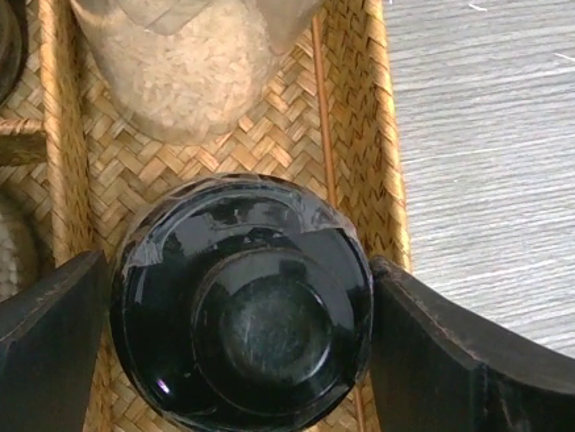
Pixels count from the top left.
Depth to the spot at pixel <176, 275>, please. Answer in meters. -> 0.112 m
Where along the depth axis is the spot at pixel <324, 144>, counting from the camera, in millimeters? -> 234 mm
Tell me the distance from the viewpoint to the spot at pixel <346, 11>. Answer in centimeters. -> 19.9 cm
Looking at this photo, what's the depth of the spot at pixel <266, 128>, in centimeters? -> 23.1 cm
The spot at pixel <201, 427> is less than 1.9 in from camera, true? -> no
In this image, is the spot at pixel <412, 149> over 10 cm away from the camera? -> yes
